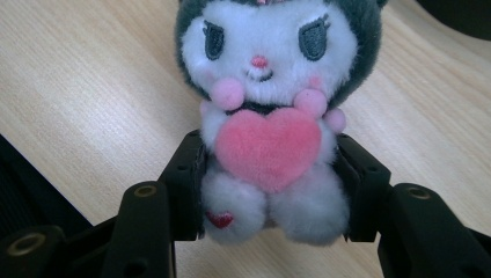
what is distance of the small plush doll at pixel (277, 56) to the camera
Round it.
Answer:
7 cm
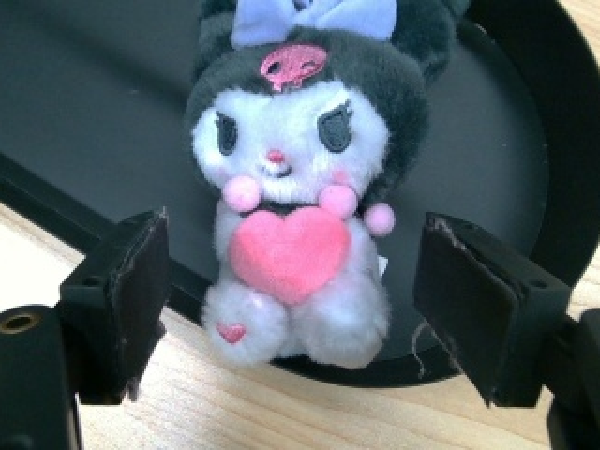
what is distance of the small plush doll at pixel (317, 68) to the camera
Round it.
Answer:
11 cm
